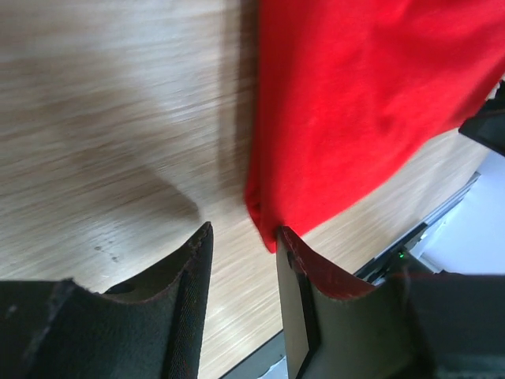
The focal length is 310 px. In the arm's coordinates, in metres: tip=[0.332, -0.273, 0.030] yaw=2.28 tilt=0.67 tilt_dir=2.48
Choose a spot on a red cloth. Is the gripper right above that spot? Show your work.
Red cloth: at (365, 78)
Going straight down, the gripper lands at: (226, 209)
Gap right in the image ≈ 0.074 m
Gap up in the image ≈ 0.055 m
Image right, in the arm's axes = (cos(yaw), sin(yaw)) = (cos(2.28), sin(2.28)) = (-0.651, 0.759)
Image up, in the arm's axes = (-sin(yaw), cos(yaw)) = (-0.759, -0.651)
Move = gap right · image right + gap up · image up = 0.074 · (-0.651, 0.759) + 0.055 · (-0.759, -0.651) = (-0.090, 0.020) m
New position = tip + move = (0.332, -0.273) + (-0.090, 0.020) = (0.242, -0.253) m
Distance to move = √((-0.090)² + 0.020²) = 0.092 m
Lined up (within 0.02 m)? 0.092 ≥ 0.02, so no
